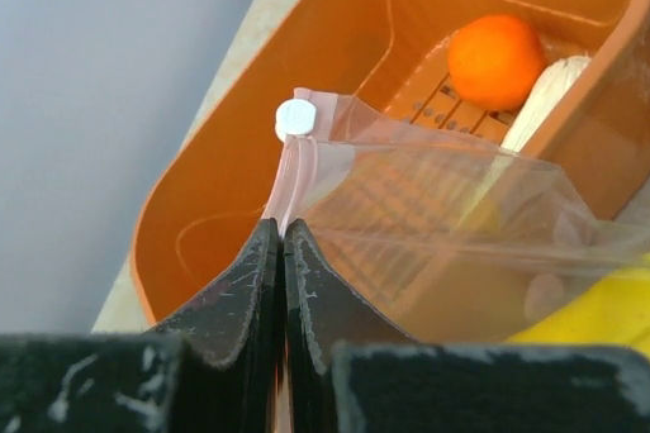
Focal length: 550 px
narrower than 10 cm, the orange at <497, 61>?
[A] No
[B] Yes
[B] Yes
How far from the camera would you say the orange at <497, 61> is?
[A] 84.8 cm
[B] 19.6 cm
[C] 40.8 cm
[C] 40.8 cm
